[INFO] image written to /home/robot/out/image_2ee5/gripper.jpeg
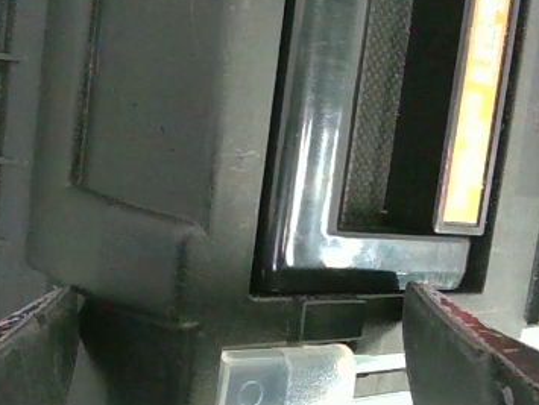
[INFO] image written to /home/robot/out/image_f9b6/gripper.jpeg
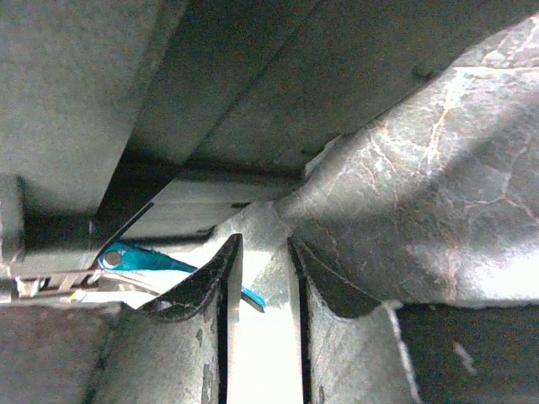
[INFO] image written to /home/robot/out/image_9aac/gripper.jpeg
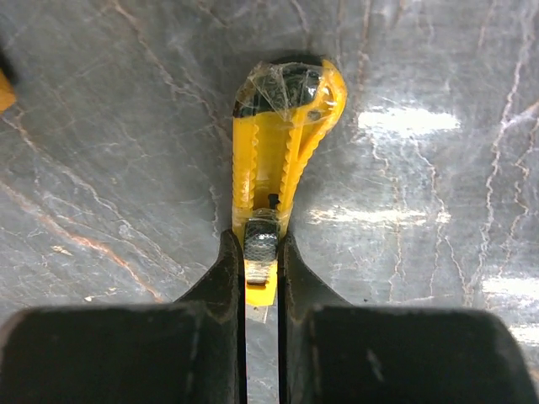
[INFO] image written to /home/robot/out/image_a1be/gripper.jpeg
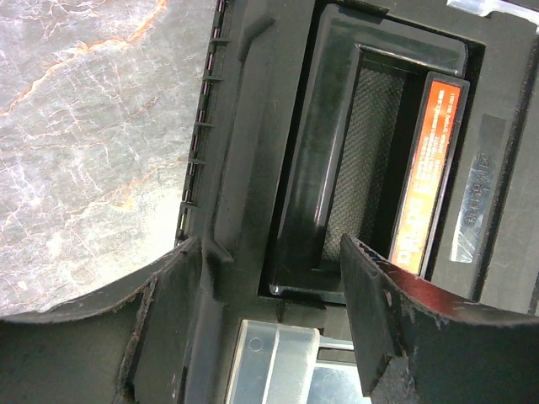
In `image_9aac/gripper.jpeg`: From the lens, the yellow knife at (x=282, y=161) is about 11.2 centimeters away.
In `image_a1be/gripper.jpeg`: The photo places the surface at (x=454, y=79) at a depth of 14.4 centimeters.
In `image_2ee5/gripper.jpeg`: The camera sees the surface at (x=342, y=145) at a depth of 13.9 centimeters.
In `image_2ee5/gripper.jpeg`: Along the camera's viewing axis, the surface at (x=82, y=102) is 14.8 centimeters out.
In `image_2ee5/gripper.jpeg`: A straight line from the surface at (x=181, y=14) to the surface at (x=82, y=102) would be 3.8 centimeters long.
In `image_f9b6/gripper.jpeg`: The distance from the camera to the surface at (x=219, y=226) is 21.9 centimeters.
